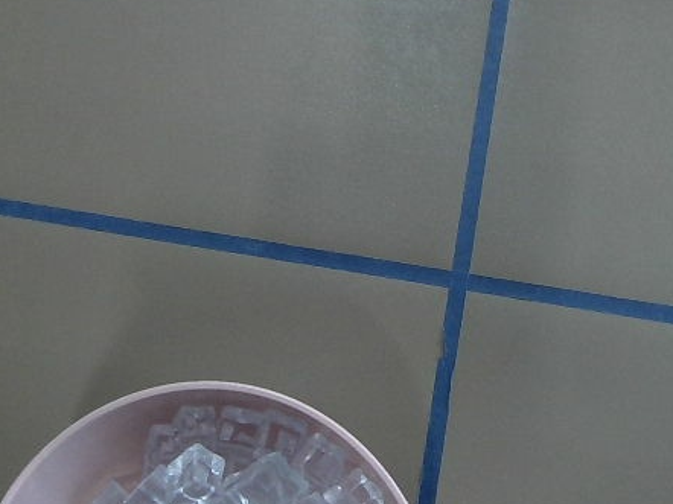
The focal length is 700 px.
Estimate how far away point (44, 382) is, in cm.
40.8
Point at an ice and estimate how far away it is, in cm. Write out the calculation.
Pixel: (322, 459)
Opposite edges: (303, 443), (338, 478)
Size in pixels = √((338 − 303)² + (478 − 443)²) = 49 px
True size ≈ 2.4 cm
Depth = focal length × true size / size in pixels = 700 × 2.4 / 49 = 34.3 cm
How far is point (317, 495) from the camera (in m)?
0.34
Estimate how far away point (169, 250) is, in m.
0.42
